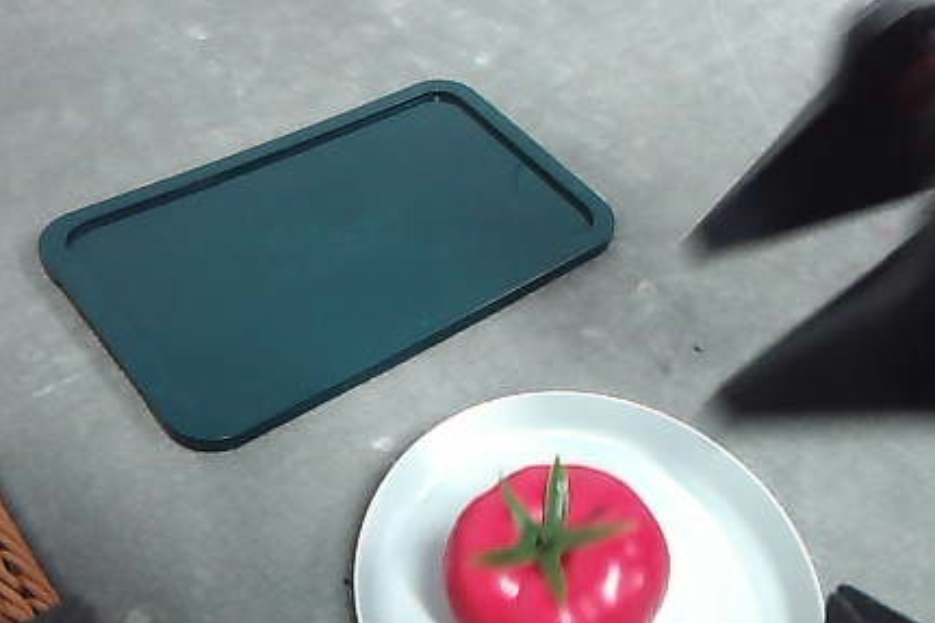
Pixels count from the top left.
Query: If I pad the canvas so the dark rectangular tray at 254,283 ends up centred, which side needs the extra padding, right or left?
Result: left
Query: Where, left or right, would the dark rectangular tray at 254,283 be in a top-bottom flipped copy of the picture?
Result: left
